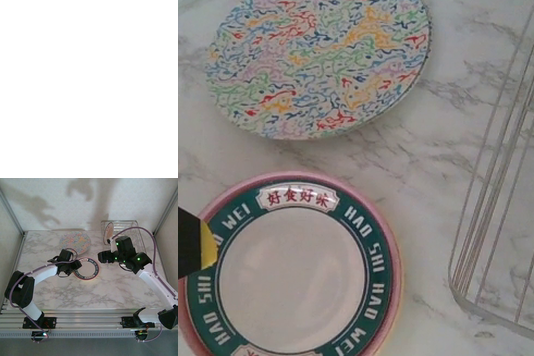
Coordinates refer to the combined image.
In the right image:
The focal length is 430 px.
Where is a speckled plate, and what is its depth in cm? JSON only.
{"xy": [319, 45], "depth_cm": 48.5}
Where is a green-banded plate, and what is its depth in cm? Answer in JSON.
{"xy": [291, 281], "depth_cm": 39.7}
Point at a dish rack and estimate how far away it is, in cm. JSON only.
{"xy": [514, 226], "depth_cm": 36.9}
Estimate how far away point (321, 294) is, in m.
0.382
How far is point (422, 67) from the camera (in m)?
0.433
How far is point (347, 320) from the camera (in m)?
0.355
